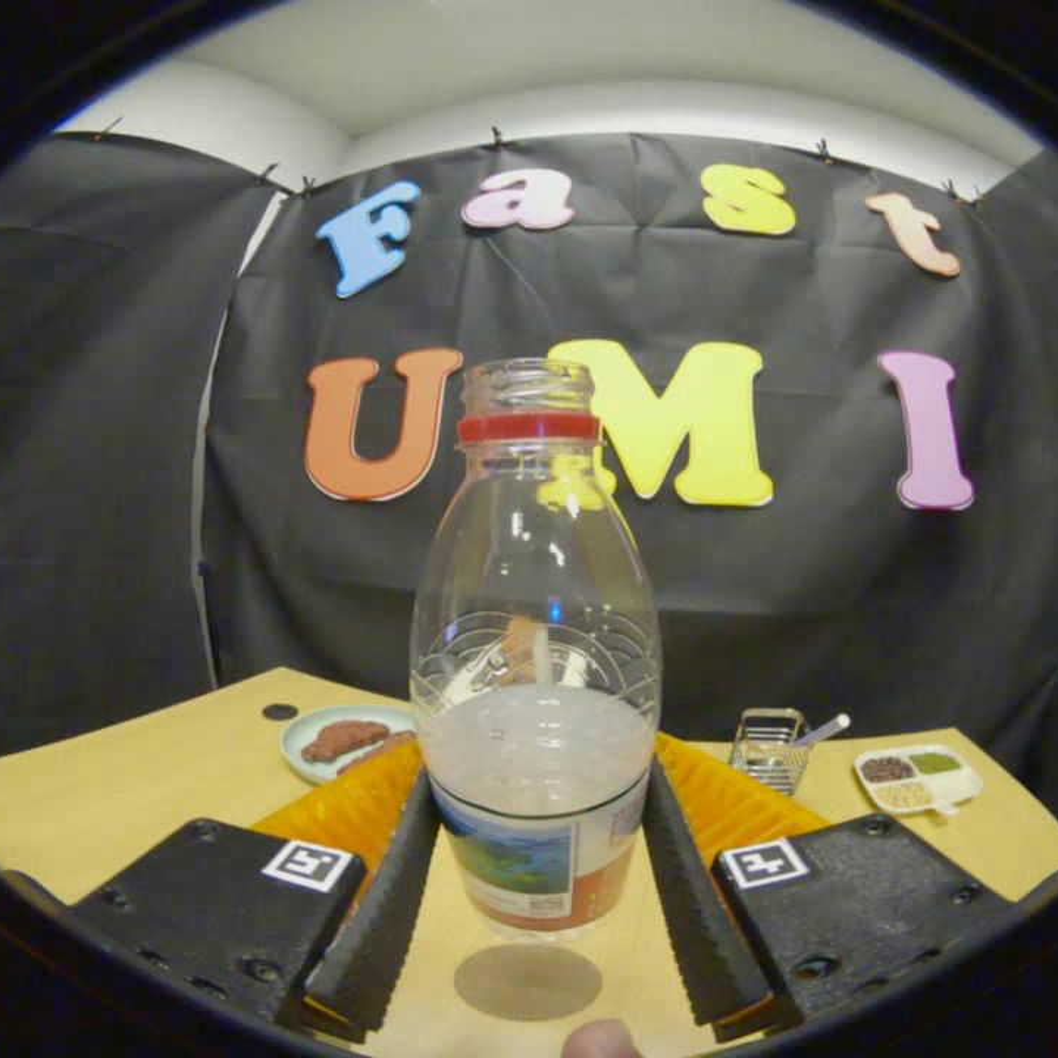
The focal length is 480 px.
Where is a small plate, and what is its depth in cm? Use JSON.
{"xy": [384, 714], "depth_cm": 57.2}
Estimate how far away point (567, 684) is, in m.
0.094
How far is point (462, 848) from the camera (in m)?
0.104
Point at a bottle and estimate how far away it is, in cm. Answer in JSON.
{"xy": [534, 648], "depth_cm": 9.3}
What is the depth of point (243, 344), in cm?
88.8
